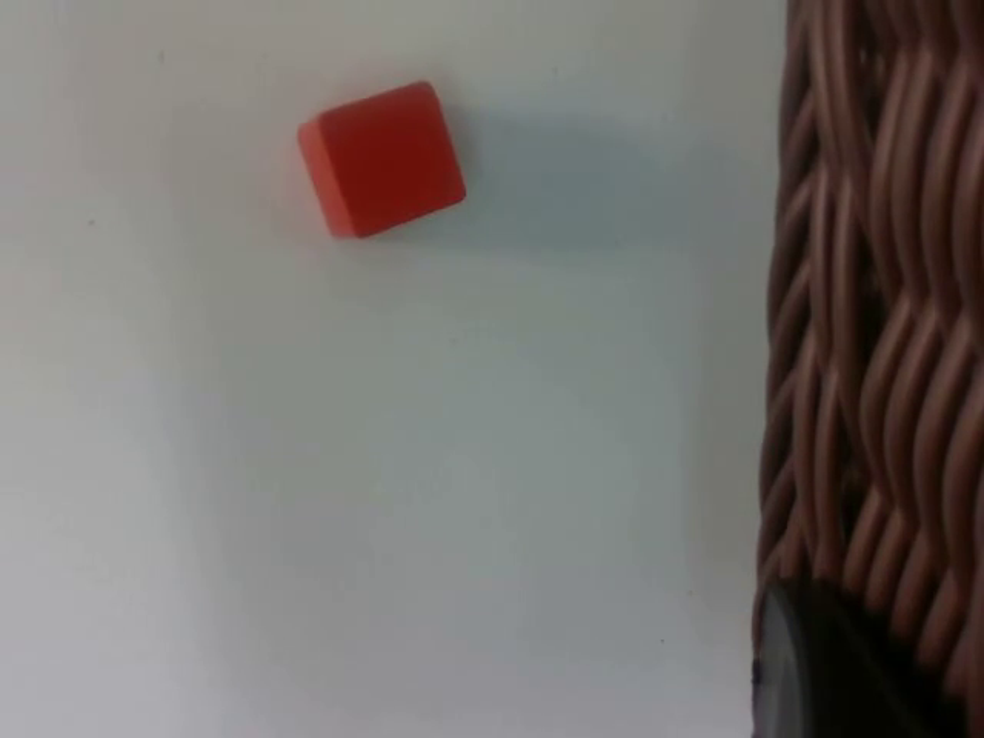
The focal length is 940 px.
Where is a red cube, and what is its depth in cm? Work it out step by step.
Location: (382, 159)
Edge pixels: (313, 185), (451, 138)
Size in pixels = √((451 − 313)² + (185 − 138)²) = 146 px
Physical size ≈ 3.7 cm
Depth = focal length × physical size ÷ size in pixels = 940 × 3.7 ÷ 146 = 23.8 cm
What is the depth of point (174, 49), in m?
0.226
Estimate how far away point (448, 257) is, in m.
0.259
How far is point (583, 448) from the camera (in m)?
0.283
